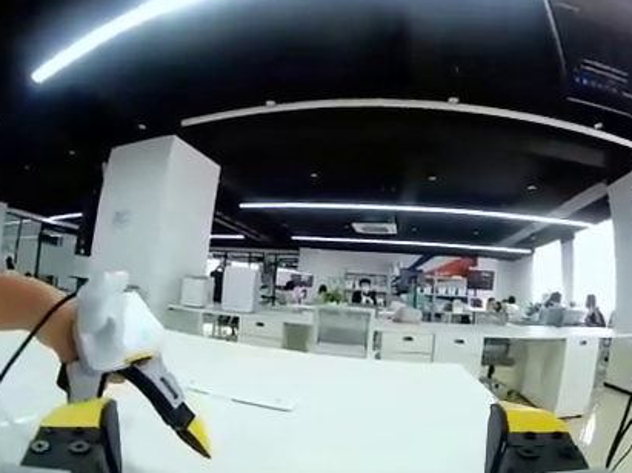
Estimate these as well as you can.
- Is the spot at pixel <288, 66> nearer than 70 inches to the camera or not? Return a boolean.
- False
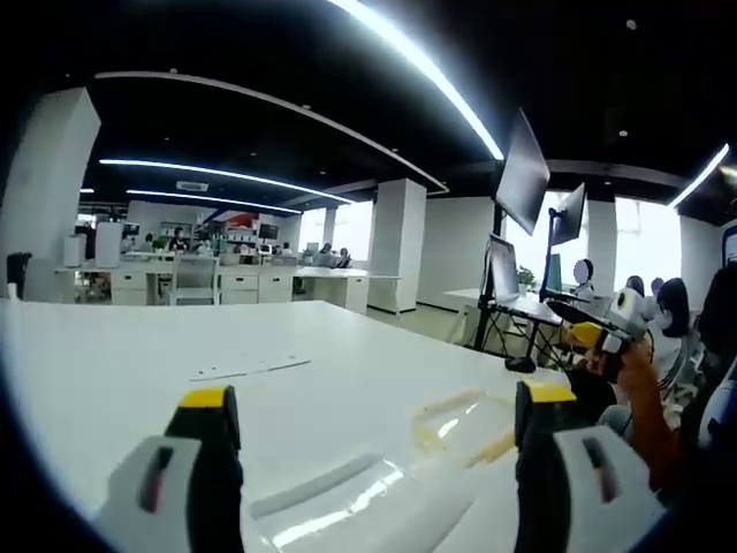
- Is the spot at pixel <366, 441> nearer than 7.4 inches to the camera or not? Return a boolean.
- False
